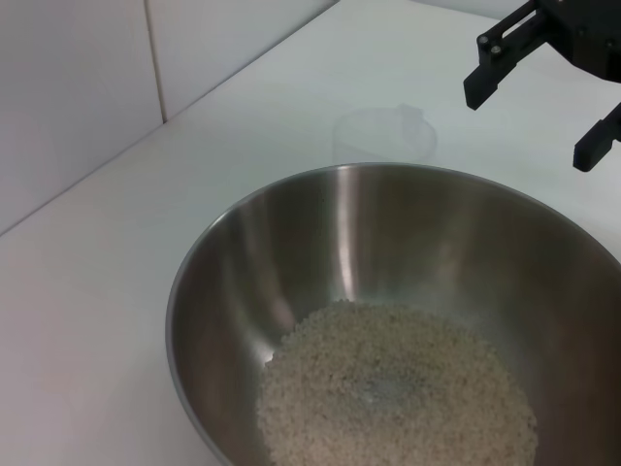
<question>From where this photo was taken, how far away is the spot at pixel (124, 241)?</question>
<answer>42.7 centimetres</answer>
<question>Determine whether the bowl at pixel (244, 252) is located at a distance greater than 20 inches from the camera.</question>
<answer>no</answer>
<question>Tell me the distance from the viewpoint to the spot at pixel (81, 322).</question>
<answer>37.2 centimetres</answer>
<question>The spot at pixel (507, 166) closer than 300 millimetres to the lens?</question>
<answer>no</answer>
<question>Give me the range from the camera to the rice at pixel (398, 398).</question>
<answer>32.9 centimetres</answer>
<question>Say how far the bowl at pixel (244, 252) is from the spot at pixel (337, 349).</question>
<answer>8.2 centimetres</answer>
